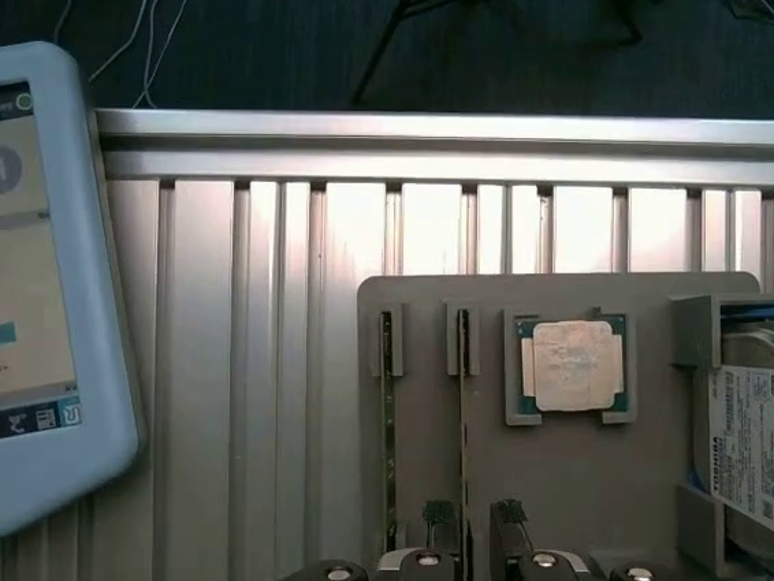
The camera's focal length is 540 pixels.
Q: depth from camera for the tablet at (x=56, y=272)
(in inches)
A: ~9.8 in
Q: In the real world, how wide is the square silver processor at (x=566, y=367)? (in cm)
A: ~4.3 cm
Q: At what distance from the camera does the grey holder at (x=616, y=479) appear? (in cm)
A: ~27.3 cm
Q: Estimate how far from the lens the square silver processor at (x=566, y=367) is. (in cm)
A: ~26.0 cm
